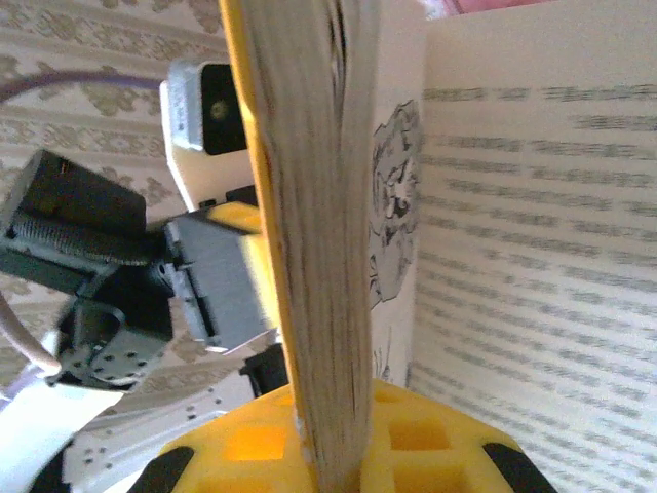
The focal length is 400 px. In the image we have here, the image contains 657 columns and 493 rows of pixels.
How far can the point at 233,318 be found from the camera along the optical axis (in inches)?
5.99

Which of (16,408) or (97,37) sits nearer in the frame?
(16,408)

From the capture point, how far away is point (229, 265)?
144 millimetres

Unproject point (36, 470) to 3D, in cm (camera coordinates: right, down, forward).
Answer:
(-23.5, 17.9, 31.6)

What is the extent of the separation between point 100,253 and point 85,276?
0.97 inches

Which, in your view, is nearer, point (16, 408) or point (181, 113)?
point (181, 113)

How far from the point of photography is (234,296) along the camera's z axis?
0.484 ft

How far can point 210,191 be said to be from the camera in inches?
8.09

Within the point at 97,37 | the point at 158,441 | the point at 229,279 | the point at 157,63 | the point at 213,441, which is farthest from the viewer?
the point at 157,63

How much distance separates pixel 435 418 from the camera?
0.07 m

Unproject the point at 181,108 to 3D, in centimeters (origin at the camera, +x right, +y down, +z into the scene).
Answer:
(-6.9, -6.4, 18.4)

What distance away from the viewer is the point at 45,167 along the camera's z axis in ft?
0.64

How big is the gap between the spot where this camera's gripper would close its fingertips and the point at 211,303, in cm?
8.1

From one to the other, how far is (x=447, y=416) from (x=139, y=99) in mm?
645

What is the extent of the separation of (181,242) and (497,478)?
0.445 ft

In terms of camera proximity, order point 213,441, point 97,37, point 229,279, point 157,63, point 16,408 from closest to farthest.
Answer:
point 213,441 → point 229,279 → point 16,408 → point 97,37 → point 157,63

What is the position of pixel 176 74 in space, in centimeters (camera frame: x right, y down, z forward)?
(-7.0, -7.7, 17.9)

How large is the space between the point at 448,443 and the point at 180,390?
75.5cm

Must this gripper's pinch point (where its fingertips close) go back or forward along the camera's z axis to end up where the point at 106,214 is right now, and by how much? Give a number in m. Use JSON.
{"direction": "forward", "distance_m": 0.121}

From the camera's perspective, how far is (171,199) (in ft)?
2.12

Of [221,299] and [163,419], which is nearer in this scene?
[221,299]

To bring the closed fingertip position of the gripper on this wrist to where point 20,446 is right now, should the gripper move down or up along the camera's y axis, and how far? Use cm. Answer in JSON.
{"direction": "down", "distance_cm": 11.1}

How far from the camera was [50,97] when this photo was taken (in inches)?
21.08

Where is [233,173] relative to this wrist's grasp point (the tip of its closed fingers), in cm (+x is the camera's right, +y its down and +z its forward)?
(-5.2, -7.3, 11.4)

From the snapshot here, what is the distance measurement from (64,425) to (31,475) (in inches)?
2.79

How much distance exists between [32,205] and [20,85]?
46.3cm

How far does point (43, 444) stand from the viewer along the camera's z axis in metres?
0.30
